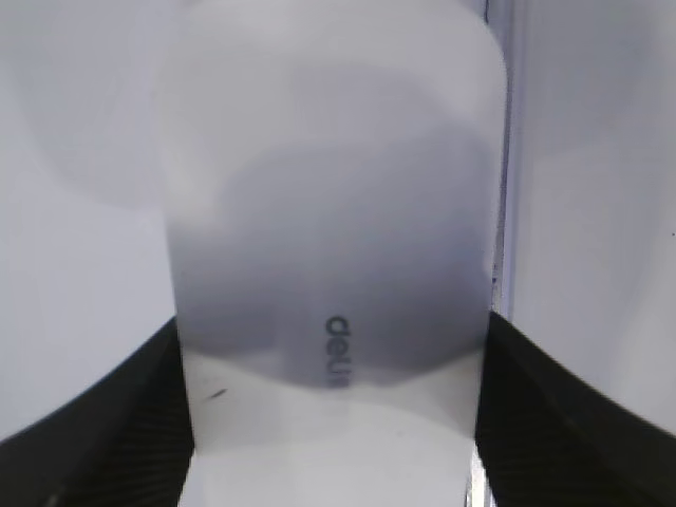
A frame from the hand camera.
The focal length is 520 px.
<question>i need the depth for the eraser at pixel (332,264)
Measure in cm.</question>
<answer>Estimated at 9.6cm.</answer>
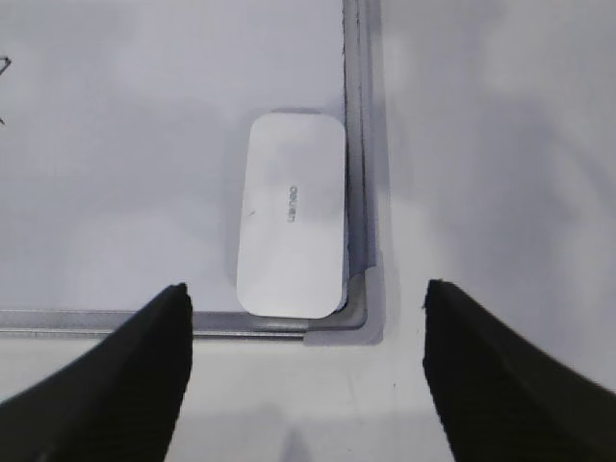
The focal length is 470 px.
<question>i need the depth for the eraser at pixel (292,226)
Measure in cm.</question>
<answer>Estimated at 27.6cm.</answer>
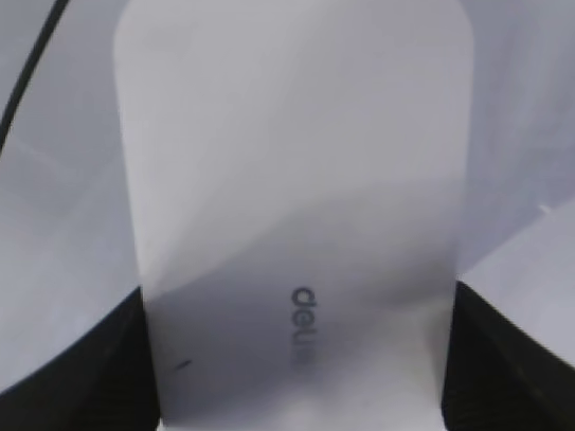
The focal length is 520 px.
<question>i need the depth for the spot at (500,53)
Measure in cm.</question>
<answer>Estimated at 11.9cm.</answer>
